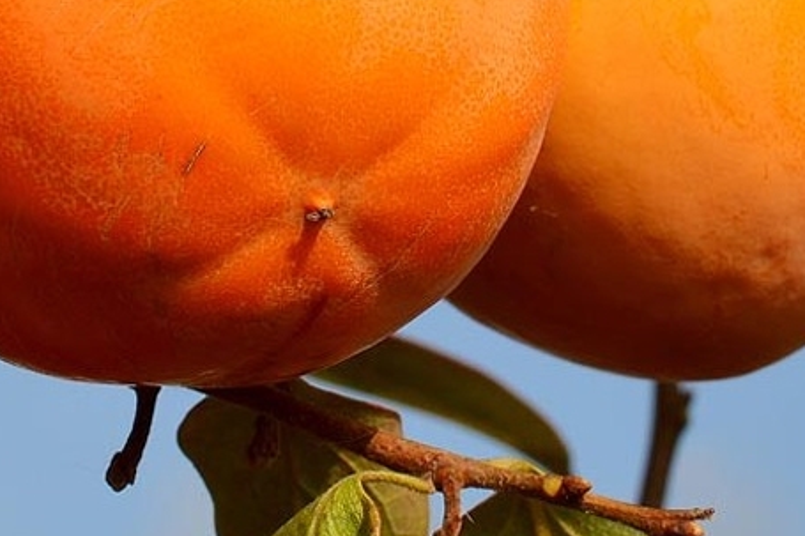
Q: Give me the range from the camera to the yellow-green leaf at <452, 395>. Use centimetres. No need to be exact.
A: Looks like 41 centimetres.
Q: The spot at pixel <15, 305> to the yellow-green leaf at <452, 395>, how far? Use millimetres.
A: roughly 147 millimetres
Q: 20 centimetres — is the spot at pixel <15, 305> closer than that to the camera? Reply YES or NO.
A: NO
